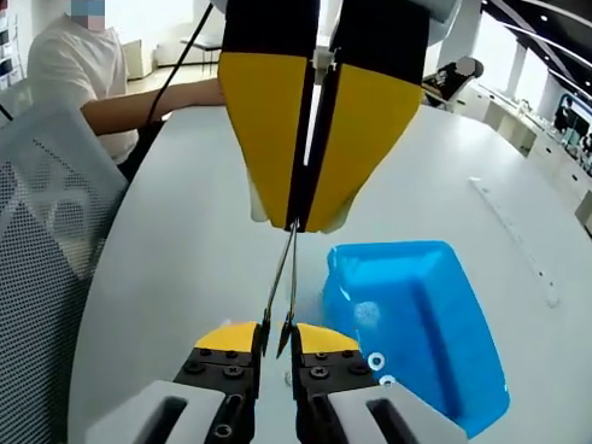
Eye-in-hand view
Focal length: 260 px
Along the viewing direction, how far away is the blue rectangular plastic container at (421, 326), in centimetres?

The camera is 19.9 centimeters from the blue rectangular plastic container at (421, 326).

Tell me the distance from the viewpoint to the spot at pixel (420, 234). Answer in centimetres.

It's about 28.7 centimeters away.

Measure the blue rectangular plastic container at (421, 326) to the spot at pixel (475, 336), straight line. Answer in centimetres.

5.6 centimeters or so.

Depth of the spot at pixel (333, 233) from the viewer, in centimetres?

I'd estimate 27.0 centimeters.

